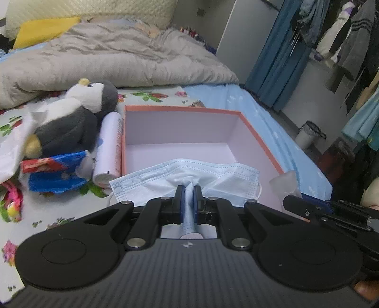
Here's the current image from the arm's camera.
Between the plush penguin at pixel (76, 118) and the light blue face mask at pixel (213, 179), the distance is 32.2 centimetres.
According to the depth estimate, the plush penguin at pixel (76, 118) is 32.4 centimetres from the camera.
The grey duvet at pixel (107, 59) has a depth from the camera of 53.3 centimetres.
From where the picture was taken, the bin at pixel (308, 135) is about 163.9 centimetres away.
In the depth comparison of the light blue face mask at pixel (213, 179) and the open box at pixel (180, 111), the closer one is the light blue face mask.
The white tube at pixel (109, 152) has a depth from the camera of 34.3 centimetres.
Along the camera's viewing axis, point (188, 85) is 73.5 centimetres out.
